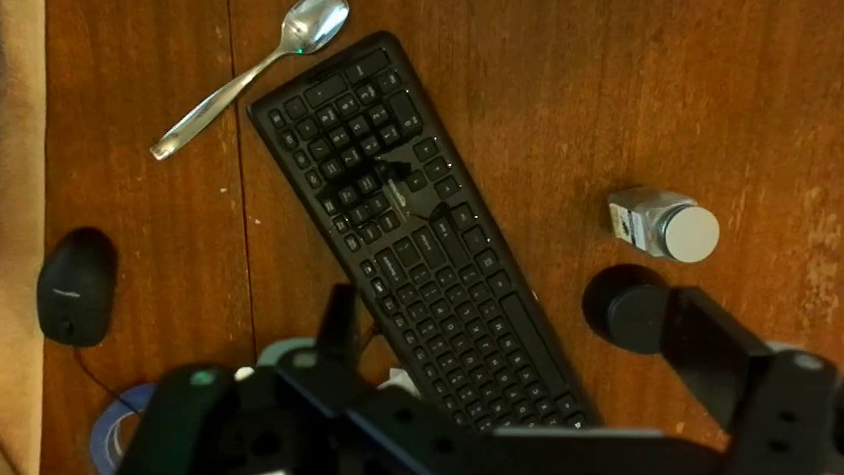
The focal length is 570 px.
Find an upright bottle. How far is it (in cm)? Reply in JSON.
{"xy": [640, 215], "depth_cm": 44.8}
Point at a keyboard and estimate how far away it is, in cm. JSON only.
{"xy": [426, 248], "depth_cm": 49.6}
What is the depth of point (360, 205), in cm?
48.2
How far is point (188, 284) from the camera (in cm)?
51.3
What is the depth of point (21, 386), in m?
0.524
